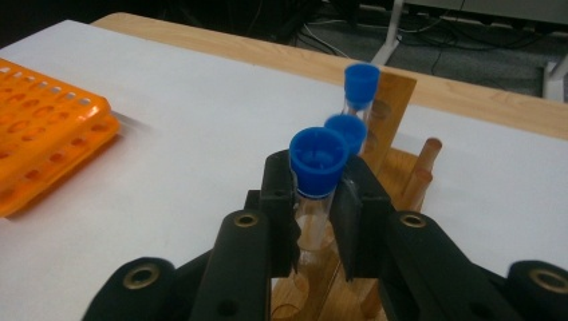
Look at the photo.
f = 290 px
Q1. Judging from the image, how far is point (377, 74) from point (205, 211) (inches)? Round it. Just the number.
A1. 7

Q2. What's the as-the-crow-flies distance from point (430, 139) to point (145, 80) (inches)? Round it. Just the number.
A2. 14

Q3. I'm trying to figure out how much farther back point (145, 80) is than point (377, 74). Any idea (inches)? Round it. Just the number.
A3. 9

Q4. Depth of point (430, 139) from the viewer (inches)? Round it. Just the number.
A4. 7

